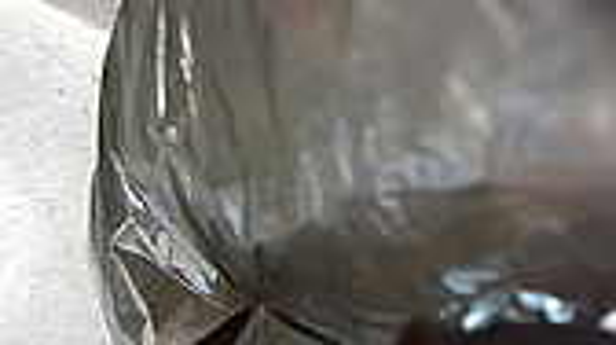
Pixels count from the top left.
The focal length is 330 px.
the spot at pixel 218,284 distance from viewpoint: 5 inches.
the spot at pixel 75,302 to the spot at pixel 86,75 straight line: 6 inches.
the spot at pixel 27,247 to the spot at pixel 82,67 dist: 5 inches.
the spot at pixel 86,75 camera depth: 9 inches.
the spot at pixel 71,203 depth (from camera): 9 inches.
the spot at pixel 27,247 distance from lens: 9 inches.
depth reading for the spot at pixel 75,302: 9 inches.
